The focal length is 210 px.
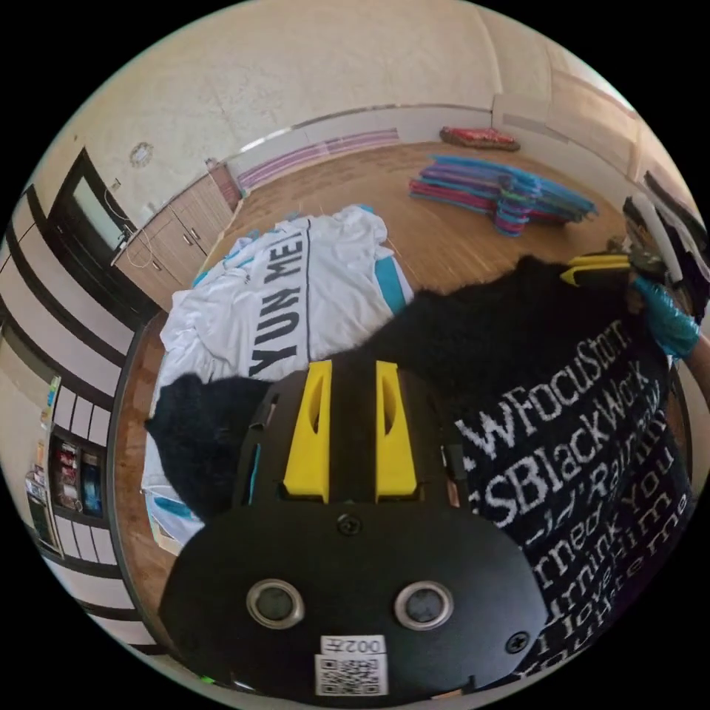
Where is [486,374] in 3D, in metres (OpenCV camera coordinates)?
(0.131, 0.014, 0.190)

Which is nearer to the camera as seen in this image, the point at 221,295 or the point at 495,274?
the point at 495,274

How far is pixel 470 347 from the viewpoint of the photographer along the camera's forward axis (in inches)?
8.49

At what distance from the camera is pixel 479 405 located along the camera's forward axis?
173 mm

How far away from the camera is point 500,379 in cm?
18.5

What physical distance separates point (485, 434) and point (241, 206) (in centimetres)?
164.5

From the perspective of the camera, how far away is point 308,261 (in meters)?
0.417

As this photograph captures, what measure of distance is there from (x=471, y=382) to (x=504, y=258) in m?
0.304

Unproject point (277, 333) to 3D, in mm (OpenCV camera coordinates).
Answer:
(-136, -47, 334)

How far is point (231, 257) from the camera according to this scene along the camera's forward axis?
1.748 feet

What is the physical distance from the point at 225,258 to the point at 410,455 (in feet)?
2.478

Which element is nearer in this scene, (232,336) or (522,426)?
(522,426)

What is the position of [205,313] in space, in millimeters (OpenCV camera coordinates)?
(-374, -118, 423)

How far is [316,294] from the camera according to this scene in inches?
14.08

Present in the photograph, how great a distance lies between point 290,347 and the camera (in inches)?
12.29

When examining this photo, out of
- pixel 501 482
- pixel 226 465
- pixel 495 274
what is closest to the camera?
pixel 501 482

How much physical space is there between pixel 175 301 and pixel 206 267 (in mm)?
236

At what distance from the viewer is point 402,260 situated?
35.6 cm

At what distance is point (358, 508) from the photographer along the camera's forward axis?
50mm

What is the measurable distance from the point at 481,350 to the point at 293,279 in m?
0.364

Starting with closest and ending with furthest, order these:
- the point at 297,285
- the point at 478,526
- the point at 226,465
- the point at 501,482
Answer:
the point at 478,526 < the point at 501,482 < the point at 226,465 < the point at 297,285

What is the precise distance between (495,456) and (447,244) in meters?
0.385

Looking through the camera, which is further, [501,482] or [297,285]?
[297,285]
